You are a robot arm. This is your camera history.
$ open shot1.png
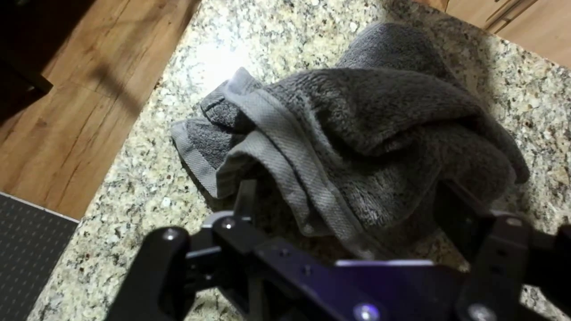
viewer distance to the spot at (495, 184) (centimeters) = 24.2
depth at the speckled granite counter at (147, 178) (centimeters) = 31.6
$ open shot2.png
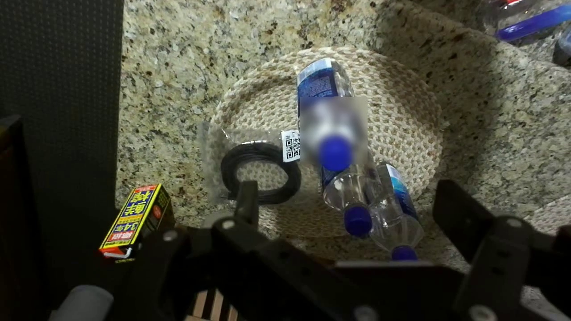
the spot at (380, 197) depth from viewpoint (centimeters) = 42.9
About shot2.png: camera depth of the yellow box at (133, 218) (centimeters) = 50.5
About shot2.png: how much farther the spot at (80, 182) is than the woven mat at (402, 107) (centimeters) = 133.3
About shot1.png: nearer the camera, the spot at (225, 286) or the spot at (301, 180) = spot at (225, 286)
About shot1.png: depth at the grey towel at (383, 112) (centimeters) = 21.2
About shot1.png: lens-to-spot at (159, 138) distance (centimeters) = 32.7
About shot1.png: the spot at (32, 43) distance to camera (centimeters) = 116.2
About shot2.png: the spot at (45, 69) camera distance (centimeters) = 140.4
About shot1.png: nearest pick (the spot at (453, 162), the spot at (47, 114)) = spot at (453, 162)
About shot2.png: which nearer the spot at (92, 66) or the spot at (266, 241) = spot at (266, 241)
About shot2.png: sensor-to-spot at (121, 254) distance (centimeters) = 46.4
